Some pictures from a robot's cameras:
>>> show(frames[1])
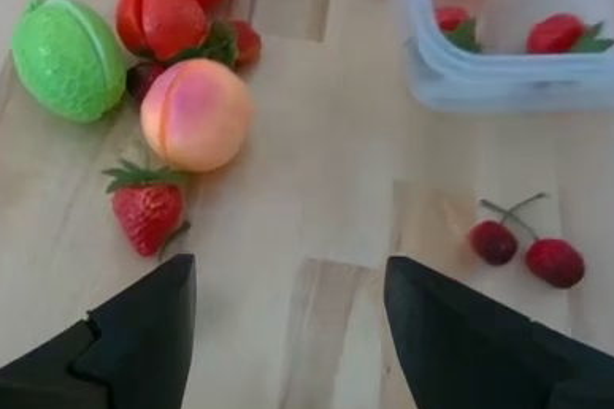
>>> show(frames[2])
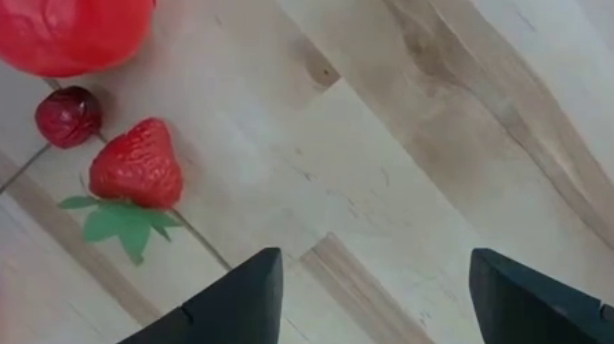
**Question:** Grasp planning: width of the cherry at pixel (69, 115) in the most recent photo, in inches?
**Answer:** 0.9 inches

